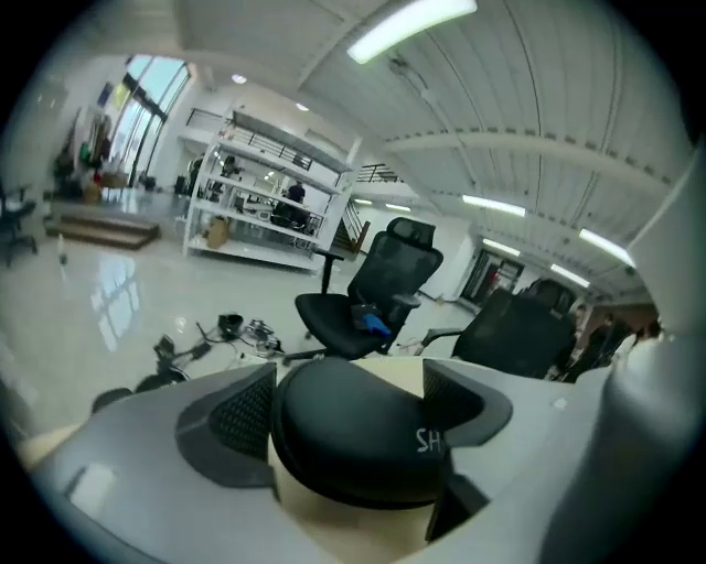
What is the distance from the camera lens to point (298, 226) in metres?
2.469

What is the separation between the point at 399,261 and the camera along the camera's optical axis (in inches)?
41.48

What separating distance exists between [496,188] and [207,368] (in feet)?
14.683

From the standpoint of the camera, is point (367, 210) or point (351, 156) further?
point (367, 210)

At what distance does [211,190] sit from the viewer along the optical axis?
108.30 inches

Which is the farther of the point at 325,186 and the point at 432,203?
the point at 432,203

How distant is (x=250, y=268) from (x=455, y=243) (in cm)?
511.1

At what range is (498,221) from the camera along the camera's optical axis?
3441 millimetres

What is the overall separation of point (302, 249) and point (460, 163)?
327.3 centimetres

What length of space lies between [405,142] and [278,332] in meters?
3.435

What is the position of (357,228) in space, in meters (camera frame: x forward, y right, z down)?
(6.547, 0.230, -2.138)

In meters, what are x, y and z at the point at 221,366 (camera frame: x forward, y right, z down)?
(0.740, -0.744, 0.485)

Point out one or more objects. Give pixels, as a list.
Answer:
- case [360, 435]

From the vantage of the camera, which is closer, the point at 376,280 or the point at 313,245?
the point at 376,280

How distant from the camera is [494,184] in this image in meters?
2.229

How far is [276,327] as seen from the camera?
130.6 centimetres

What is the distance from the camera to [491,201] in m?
2.236

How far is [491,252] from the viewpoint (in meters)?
5.191
